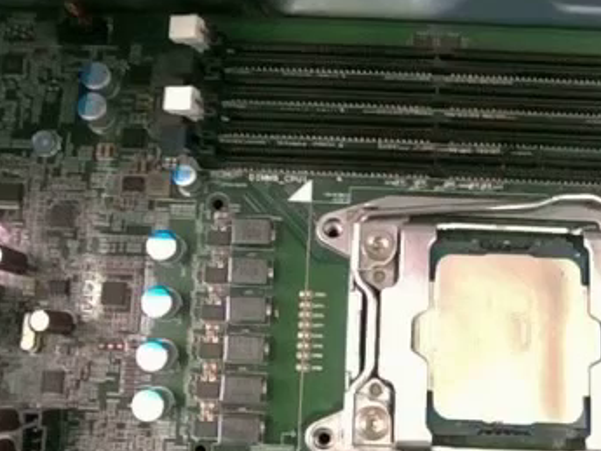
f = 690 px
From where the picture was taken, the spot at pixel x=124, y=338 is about nineteen centimetres away.
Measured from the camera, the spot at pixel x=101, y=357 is nineteen centimetres away.
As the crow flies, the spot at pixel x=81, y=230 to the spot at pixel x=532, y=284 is twelve centimetres.
